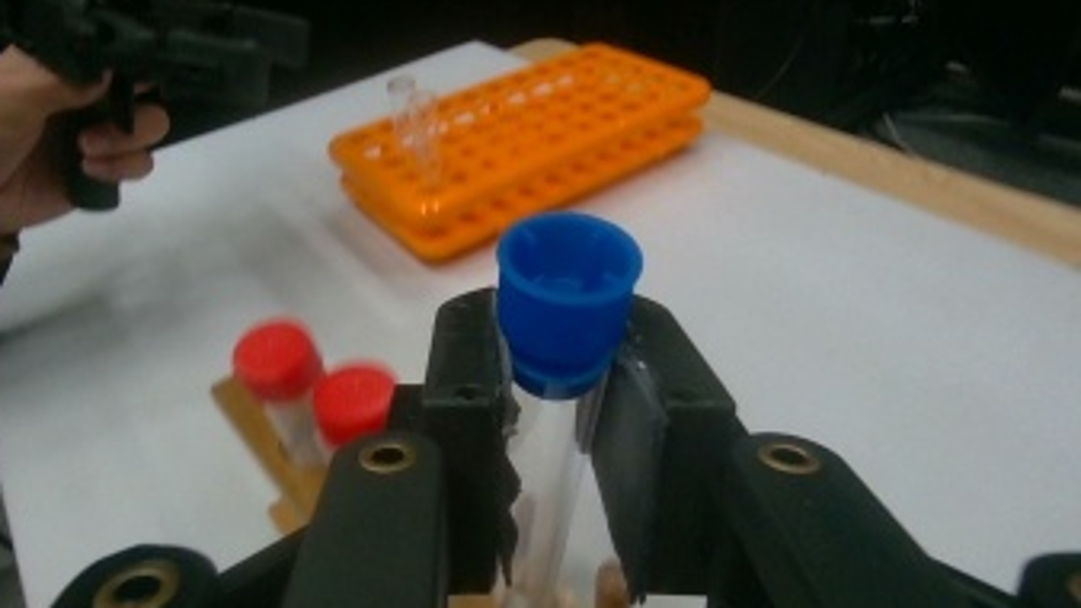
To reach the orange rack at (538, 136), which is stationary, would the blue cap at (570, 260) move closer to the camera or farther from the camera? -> farther
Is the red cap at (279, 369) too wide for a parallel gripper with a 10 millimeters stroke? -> yes
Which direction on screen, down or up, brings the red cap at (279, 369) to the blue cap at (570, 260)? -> up
